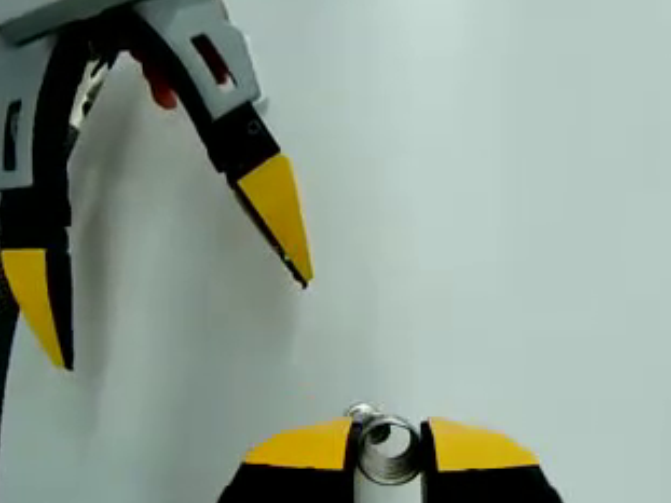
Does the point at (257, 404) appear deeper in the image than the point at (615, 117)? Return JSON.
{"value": false}
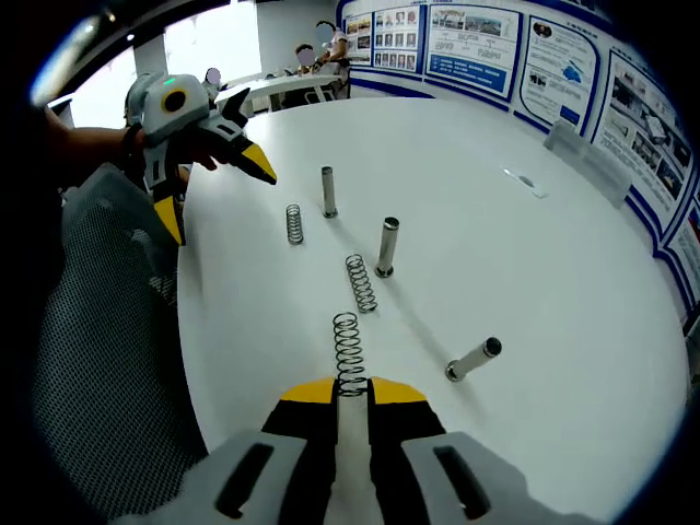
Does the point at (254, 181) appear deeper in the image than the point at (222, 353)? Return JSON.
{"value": true}
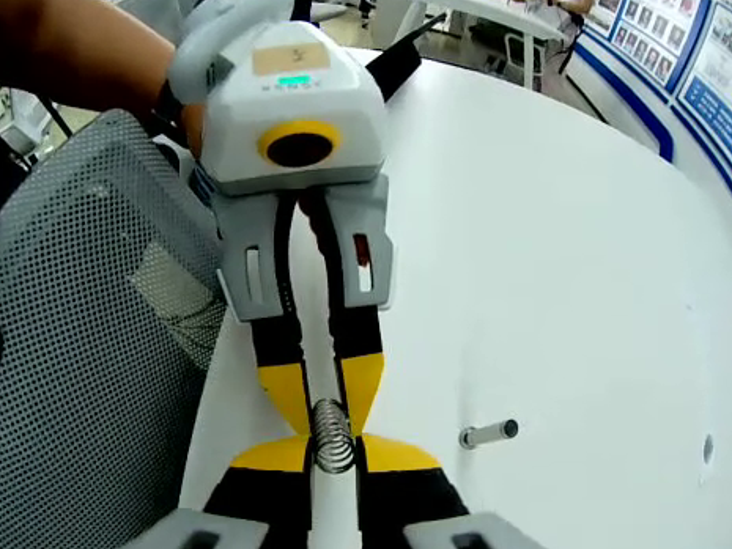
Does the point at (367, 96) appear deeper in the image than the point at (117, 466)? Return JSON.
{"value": false}
